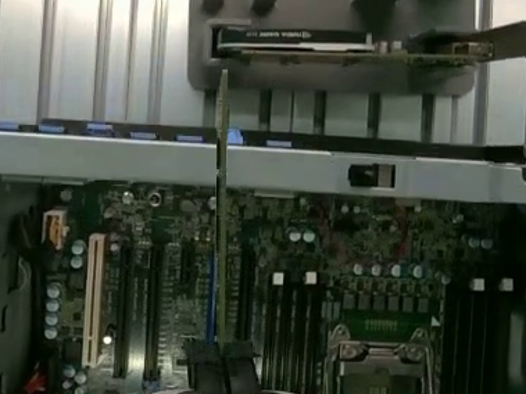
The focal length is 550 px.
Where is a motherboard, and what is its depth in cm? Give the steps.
Location: (347, 286)
Edge pixels: (46, 291), (474, 314)
Apparent size = √((474 - 46)² + (314 - 291)²) = 429 px
Real size ≈ 29.3 cm
Depth = focal length × real size / apparent size = 550 × 29.3 / 429 = 37.6 cm
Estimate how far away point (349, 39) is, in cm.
31.5
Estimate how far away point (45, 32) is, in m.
0.389
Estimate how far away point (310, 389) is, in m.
0.371
